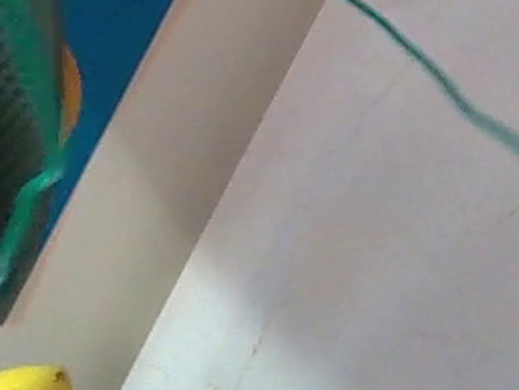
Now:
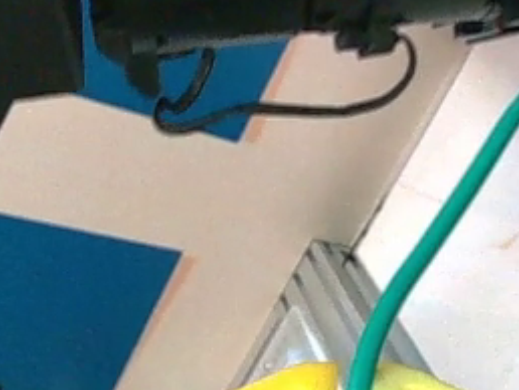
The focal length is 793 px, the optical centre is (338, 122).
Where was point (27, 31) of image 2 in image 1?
moved
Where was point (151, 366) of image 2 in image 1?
out of view
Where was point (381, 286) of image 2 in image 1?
out of view
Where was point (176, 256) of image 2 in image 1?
out of view
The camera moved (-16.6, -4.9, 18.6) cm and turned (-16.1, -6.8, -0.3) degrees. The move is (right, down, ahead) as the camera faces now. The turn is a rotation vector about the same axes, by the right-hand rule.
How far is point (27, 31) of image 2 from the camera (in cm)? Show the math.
In image 1: it moved, so can't triangulate
Depth ≈ 18.2 cm
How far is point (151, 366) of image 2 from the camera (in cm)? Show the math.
In image 1: out of view, so can't triangulate
Depth ≈ 80.8 cm
